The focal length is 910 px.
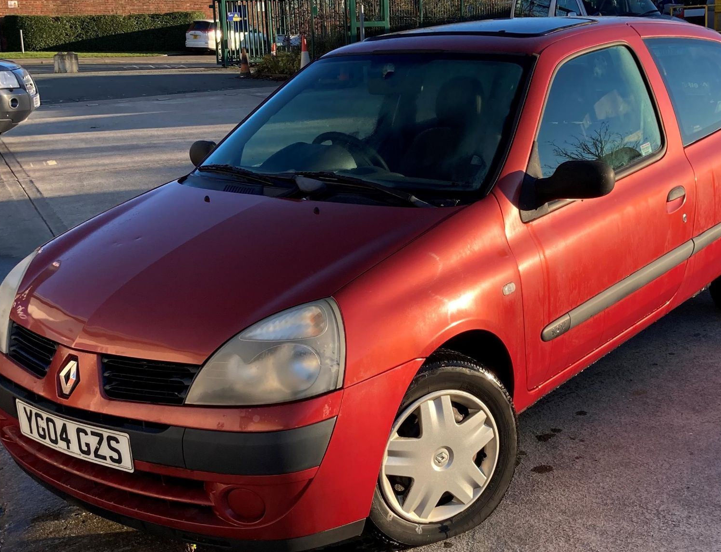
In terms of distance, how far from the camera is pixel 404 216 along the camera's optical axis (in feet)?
10.0

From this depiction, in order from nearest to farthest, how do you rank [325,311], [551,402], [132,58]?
1. [325,311]
2. [551,402]
3. [132,58]

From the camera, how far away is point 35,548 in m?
3.07

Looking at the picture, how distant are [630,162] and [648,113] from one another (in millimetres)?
332

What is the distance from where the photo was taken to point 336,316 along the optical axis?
8.54 ft

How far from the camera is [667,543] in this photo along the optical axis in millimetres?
2904

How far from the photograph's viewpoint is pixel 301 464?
97.9 inches

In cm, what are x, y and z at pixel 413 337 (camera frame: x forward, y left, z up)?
(269, -16, -18)

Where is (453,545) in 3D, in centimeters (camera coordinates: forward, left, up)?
(297, -30, -88)

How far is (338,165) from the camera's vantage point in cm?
352

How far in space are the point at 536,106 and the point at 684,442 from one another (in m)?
1.45

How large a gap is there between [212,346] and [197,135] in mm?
9951

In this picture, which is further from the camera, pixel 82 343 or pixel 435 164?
pixel 435 164

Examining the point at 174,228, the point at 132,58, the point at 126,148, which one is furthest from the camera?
the point at 132,58

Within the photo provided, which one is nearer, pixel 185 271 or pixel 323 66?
pixel 185 271

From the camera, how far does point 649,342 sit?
4.66 m

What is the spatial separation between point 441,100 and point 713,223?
1.54 m

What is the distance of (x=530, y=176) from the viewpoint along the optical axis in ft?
10.7

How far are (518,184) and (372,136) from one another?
661mm

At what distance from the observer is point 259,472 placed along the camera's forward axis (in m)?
2.48

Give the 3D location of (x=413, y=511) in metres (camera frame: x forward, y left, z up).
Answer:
(2.85, -0.17, -0.74)

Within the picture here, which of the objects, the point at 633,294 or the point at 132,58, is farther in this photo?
the point at 132,58

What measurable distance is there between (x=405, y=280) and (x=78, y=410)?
3.38 feet
